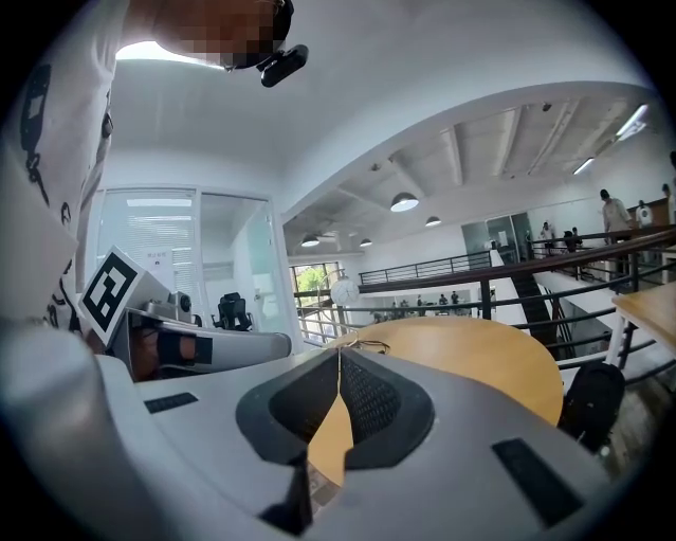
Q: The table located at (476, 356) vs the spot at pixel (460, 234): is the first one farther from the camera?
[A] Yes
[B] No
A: B
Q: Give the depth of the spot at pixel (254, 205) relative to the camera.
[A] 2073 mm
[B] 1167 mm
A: A
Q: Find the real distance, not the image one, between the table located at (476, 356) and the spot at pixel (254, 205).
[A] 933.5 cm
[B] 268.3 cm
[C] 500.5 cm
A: B
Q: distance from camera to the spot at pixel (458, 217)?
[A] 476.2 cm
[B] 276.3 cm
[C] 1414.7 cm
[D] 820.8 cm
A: A
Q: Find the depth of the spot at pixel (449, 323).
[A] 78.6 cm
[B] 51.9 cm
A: A
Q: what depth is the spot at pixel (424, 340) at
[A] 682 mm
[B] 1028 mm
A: A
